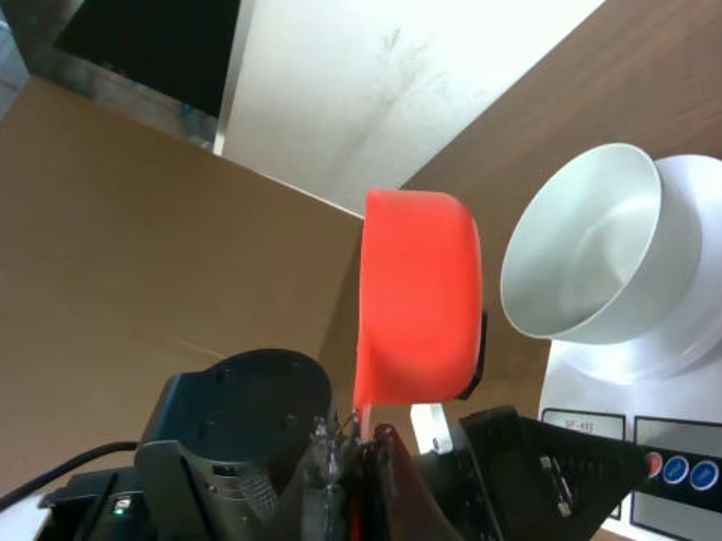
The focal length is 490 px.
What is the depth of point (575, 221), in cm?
32.8
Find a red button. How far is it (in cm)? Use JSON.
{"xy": [656, 463], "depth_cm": 25.0}
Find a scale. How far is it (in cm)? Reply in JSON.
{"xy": [692, 391], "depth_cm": 24.3}
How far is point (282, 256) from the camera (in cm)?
106.6
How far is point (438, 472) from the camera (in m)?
0.221
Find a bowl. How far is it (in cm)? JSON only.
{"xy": [602, 256], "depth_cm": 31.3}
